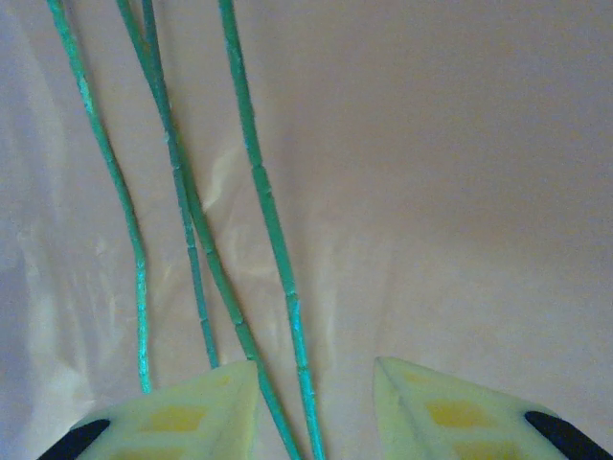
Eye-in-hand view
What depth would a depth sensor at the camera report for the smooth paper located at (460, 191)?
Its depth is about 12 cm.

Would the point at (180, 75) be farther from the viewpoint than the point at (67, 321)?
No.

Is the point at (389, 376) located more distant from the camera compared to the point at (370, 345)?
No.

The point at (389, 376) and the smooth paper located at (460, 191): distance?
That's roughly 7 cm.

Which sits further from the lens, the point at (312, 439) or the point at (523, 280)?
It's the point at (312, 439).

